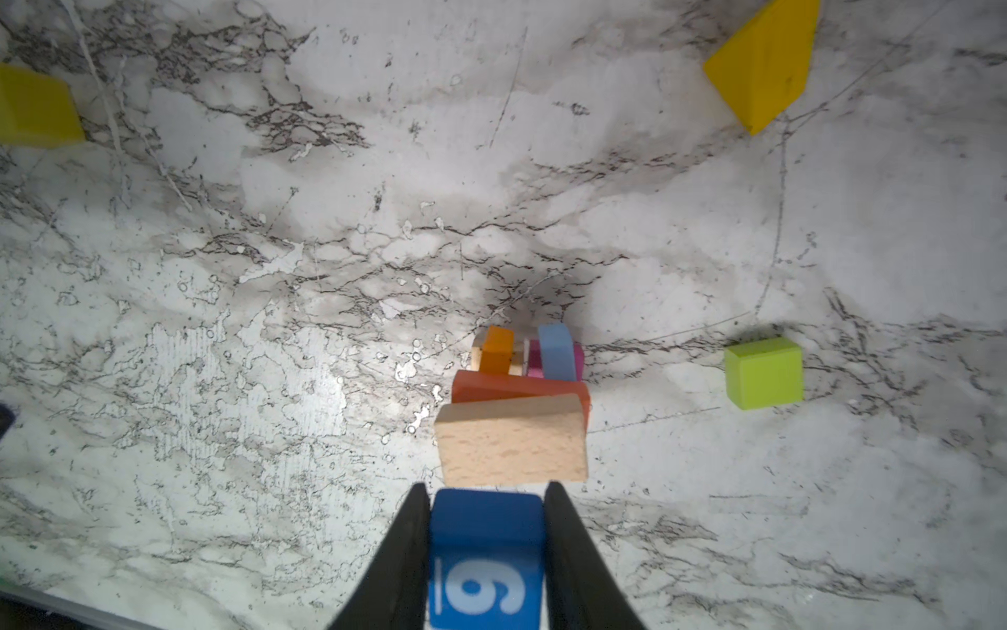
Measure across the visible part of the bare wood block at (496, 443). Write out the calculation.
True size ≈ 5.8 cm
Edge pixels: (438, 448), (584, 436)
Apparent size = sqrt((584 - 438)^2 + (448 - 436)^2) = 146 px
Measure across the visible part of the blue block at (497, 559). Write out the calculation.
True size ≈ 2.5 cm
Edge pixels: (430, 559), (543, 560)
Apparent size = sqrt((543 - 430)^2 + (560 - 559)^2) = 113 px
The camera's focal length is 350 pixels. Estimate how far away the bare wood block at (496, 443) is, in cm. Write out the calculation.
Distance from the camera = focal length * true size / apparent size = 350 * 5.8 / 146 = 13.9 cm
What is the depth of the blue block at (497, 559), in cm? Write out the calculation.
Distance from the camera = focal length * true size / apparent size = 350 * 2.5 / 113 = 7.7 cm
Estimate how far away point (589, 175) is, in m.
0.184
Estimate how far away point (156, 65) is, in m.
0.191
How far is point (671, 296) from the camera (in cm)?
19.4
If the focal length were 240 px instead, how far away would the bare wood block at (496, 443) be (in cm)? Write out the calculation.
Distance from the camera = focal length * true size / apparent size = 240 * 5.8 / 146 = 9.5 cm
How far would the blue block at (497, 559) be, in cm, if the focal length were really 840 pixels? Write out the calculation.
Distance from the camera = focal length * true size / apparent size = 840 * 2.5 / 113 = 18.6 cm
